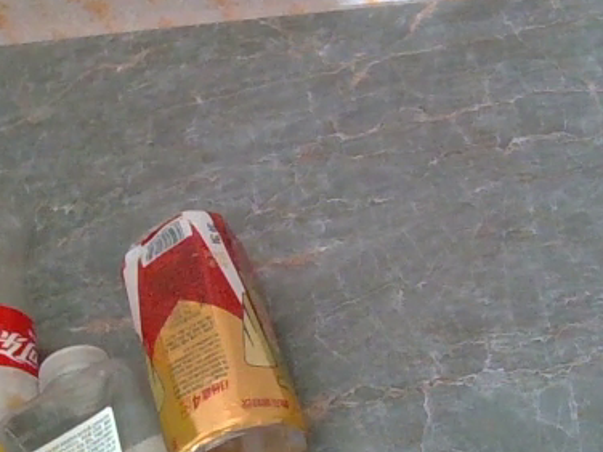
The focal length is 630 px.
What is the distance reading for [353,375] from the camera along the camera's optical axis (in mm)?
337

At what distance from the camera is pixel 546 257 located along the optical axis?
13.42 inches

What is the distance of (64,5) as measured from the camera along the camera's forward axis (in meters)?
0.644

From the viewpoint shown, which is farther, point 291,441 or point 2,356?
point 2,356

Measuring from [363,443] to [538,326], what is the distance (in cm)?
10.8

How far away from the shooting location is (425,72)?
1.495ft

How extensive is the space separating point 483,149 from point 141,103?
0.301 metres

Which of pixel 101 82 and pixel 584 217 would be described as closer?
pixel 584 217

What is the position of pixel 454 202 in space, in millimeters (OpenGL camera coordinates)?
(94, 14, -382)

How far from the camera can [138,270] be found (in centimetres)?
35.0

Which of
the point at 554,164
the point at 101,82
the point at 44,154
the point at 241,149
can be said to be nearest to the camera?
the point at 554,164

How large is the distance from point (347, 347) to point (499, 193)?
131mm

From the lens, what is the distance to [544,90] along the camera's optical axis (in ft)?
1.346

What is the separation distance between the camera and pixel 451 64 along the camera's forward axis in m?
0.453

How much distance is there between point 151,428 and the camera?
0.304 m

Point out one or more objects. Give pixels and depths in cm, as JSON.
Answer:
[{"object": "red-and-gold bottle", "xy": [215, 367], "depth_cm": 29.3}]

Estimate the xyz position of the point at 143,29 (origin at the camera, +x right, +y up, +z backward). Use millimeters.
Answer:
(-156, 194, -625)

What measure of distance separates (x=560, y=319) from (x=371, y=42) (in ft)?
0.904
